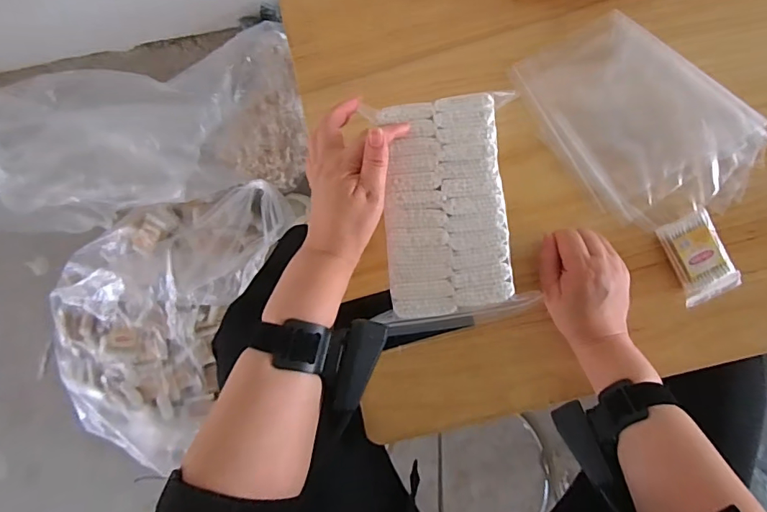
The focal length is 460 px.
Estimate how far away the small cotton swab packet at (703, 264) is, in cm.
49.5
